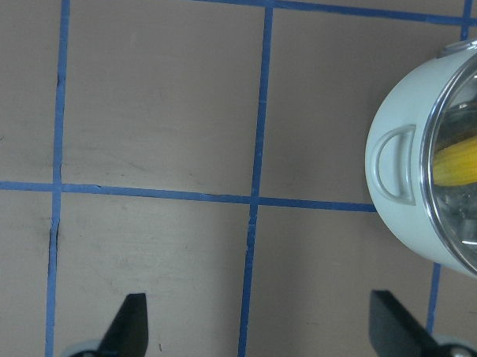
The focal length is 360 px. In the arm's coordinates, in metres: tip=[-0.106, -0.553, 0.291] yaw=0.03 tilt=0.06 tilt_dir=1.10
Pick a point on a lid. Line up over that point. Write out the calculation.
Lid: pixel (451, 183)
Going straight down, the gripper lands at: (230, 204)
Gap right in the image ≈ 0.226 m
Gap up in the image ≈ 0.030 m
Image right, in the arm's axes = (cos(yaw), sin(yaw)) = (cos(0.03), sin(0.03)) = (1.000, 0.030)
Image up, in the arm's axes = (-sin(yaw), cos(yaw)) = (-0.030, 1.000)
Move = gap right * image right + gap up * image up = 0.226 * (1.000, 0.030) + 0.030 * (-0.030, 1.000) = (0.225, 0.037) m
Goal = tip + move = (-0.106, -0.553) + (0.225, 0.037) = (0.119, -0.516) m
Distance to move = sqrt(0.225^2 + 0.037^2) = 0.228 m
Lined up before moving (within 0.02 m)? 0.228 >= 0.02, so no
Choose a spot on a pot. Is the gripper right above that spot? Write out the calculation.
Pot: pixel (422, 142)
Going straight down, the gripper lands at: (230, 204)
Gap right in the image ≈ 0.161 m
Gap up in the image ≈ 0.071 m
Image right, in the arm's axes = (cos(yaw), sin(yaw)) = (cos(0.03), sin(0.03)) = (1.000, 0.030)
Image up, in the arm's axes = (-sin(yaw), cos(yaw)) = (-0.030, 1.000)
Move = gap right * image right + gap up * image up = 0.161 * (1.000, 0.030) + 0.071 * (-0.030, 1.000) = (0.159, 0.076) m
Goal = tip + move = (-0.106, -0.553) + (0.159, 0.076) = (0.053, -0.477) m
Distance to move = sqrt(0.159^2 + 0.076^2) = 0.176 m
Lined up (within 0.02 m)? 0.176 >= 0.02, so no
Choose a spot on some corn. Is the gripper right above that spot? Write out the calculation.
Corn: pixel (455, 163)
Going straight down, the gripper lands at: (230, 204)
Gap right in the image ≈ 0.229 m
Gap up in the image ≈ 0.050 m
Image right, in the arm's axes = (cos(yaw), sin(yaw)) = (cos(0.03), sin(0.03)) = (1.000, 0.030)
Image up, in the arm's axes = (-sin(yaw), cos(yaw)) = (-0.030, 1.000)
Move = gap right * image right + gap up * image up = 0.229 * (1.000, 0.030) + 0.050 * (-0.030, 1.000) = (0.228, 0.057) m
Goal = tip + move = (-0.106, -0.553) + (0.228, 0.057) = (0.122, -0.496) m
Distance to move = sqrt(0.228^2 + 0.057^2) = 0.235 m
Lined up (within 0.02 m)? 0.235 >= 0.02, so no
